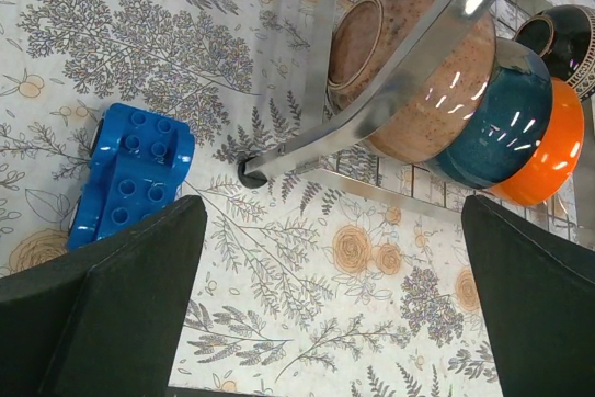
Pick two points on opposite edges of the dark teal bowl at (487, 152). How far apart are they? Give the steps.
Physical span ~ 10.7 cm
Opposite edges: (464, 184), (538, 56)
Span in the image = sqrt((538 - 464)**2 + (184 - 56)**2) = 148 px
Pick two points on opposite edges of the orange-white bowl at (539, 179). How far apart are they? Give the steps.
Physical span ~ 9.7 cm
Opposite edges: (518, 204), (577, 96)
Span in the image = sqrt((577 - 518)**2 + (204 - 96)**2) = 123 px
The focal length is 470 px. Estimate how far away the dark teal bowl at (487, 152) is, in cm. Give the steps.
Depth = focal length * physical span / span in the image = 470 * 10.7 / 148 = 34.0 cm
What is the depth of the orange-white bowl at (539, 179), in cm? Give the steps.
Depth = focal length * physical span / span in the image = 470 * 9.7 / 123 = 37.1 cm
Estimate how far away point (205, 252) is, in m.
0.318
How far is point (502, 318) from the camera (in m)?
0.114
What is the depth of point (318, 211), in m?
0.379
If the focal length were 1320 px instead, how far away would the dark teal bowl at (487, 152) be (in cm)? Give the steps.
Depth = focal length * physical span / span in the image = 1320 * 10.7 / 148 = 95.4 cm
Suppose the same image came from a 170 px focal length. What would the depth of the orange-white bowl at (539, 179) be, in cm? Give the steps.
Depth = focal length * physical span / span in the image = 170 * 9.7 / 123 = 13.4 cm
